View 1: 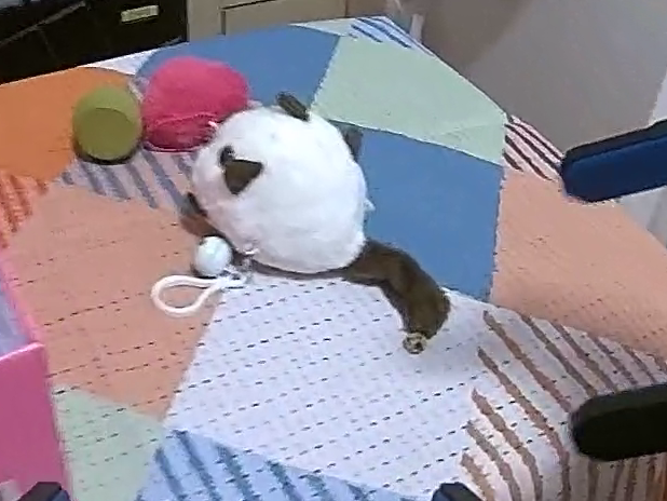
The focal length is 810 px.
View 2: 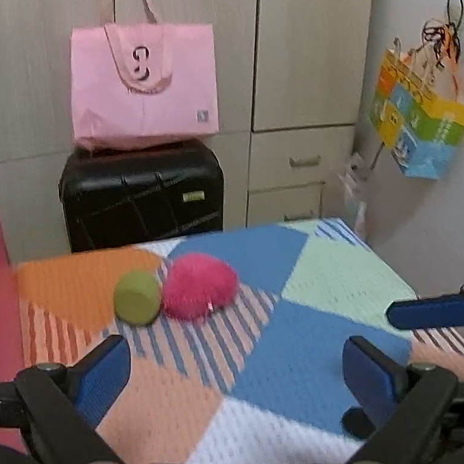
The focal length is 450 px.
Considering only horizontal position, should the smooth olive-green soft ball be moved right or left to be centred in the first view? right
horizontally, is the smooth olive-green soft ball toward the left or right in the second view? left
